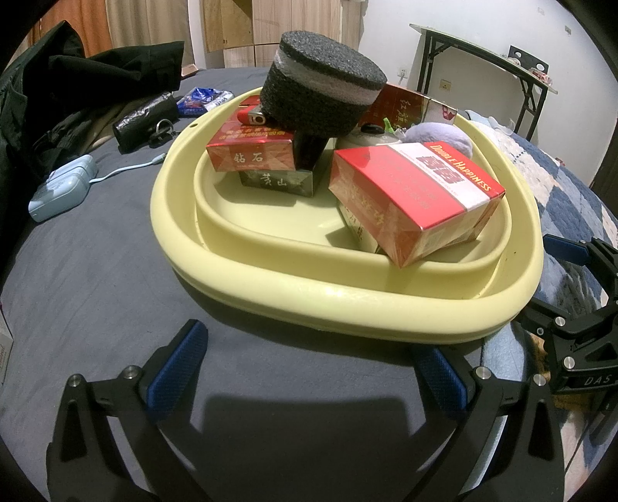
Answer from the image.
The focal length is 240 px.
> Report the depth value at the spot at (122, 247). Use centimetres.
12.1 centimetres
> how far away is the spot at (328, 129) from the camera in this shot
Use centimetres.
10.5 centimetres
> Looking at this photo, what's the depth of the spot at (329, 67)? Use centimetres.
7.5 centimetres
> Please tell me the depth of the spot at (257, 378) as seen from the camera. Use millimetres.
88 millimetres
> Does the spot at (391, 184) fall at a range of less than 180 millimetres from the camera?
yep
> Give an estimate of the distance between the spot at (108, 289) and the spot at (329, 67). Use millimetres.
163 millimetres
